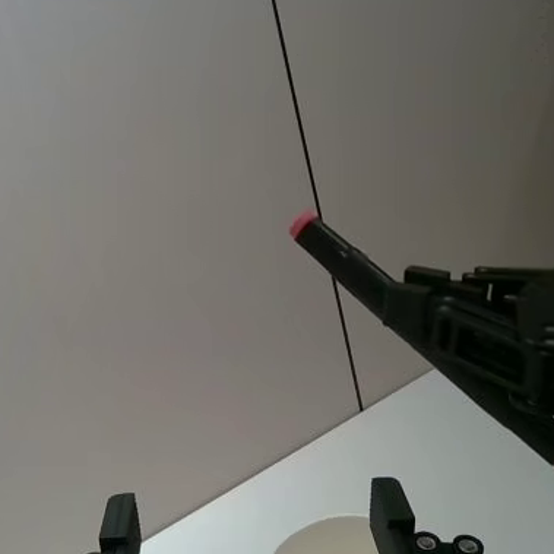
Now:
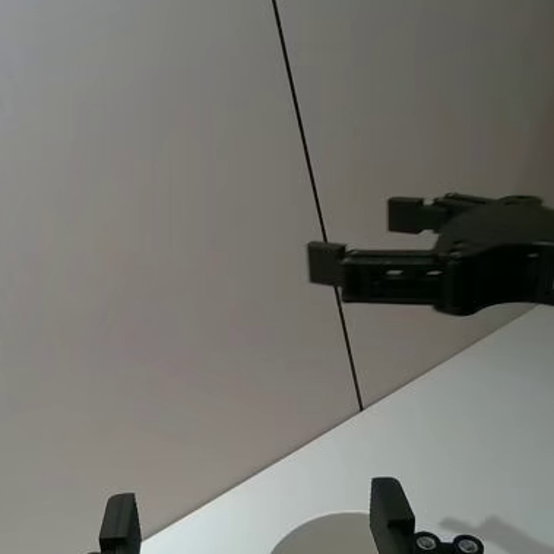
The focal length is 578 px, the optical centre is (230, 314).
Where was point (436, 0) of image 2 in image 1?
[436, 0]
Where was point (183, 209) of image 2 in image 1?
[182, 210]
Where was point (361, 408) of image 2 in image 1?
[361, 409]
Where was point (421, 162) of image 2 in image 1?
[421, 162]
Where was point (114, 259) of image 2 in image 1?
[114, 259]
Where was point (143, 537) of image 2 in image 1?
[144, 537]
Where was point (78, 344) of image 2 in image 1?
[77, 344]
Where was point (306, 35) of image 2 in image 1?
[305, 35]
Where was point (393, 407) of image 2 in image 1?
[393, 407]
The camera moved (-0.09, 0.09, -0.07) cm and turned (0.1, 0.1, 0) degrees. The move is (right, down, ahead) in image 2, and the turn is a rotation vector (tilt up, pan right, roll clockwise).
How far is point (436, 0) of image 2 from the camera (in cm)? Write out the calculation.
In image 1: (436, 0)
Lens distortion: small
Corrected for the turn = (436, 0) rotated by (-0.1, -0.1, 0) degrees = (435, 1)
Shift in x = 435 - 436 = -1 px, too small to triangulate
Depth: about 58.3 cm
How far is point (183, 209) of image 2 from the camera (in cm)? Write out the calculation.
In image 1: (182, 210)
Lens distortion: small
Corrected for the turn = (182, 210) rotated by (-0.1, -0.1, 0) degrees = (181, 211)
Shift in x = 181 - 183 = -2 px, too small to triangulate
Depth: about 50.1 cm
